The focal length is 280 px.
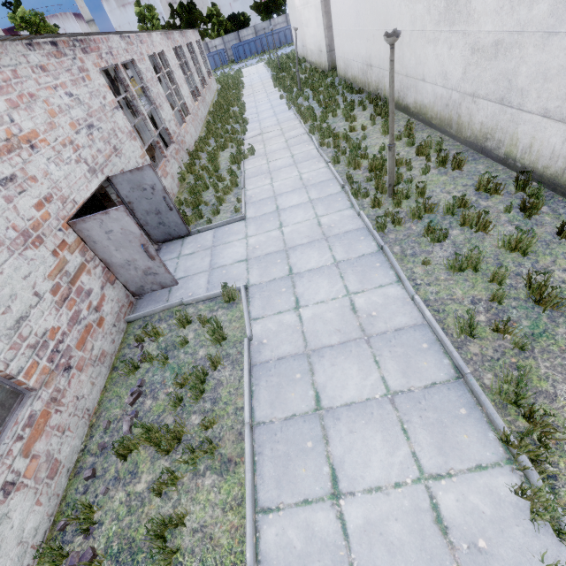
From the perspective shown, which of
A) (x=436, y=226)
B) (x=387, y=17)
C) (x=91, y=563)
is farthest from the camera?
(x=387, y=17)

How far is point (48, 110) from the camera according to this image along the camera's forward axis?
581 cm

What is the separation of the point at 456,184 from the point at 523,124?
1.65 metres

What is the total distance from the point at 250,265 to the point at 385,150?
20.9 feet

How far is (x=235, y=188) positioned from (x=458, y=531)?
10211 millimetres

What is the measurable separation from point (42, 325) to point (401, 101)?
1362 centimetres

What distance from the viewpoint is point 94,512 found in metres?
3.78

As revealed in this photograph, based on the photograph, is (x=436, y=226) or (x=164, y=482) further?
(x=436, y=226)

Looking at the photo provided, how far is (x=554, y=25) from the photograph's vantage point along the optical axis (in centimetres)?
513

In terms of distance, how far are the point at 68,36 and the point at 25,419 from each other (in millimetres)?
8838

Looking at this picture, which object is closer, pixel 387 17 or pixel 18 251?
pixel 18 251

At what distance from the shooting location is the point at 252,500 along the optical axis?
3383 millimetres

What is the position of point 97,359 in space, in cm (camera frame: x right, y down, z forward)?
(-351, 145, 537)

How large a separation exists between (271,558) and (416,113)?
12.9 meters

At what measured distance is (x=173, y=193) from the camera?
11227mm

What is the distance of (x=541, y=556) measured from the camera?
8.20ft

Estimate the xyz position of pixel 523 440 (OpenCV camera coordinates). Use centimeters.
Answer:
(252, 165, 297)

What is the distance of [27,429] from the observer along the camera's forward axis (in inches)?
153

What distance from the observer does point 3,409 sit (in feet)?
17.8

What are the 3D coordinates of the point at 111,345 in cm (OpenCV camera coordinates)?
(-352, 128, 582)

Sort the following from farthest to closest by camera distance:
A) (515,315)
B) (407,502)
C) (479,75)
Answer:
(479,75) > (515,315) > (407,502)

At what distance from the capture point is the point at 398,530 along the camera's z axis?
9.74 feet

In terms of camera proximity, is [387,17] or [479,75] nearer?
[479,75]
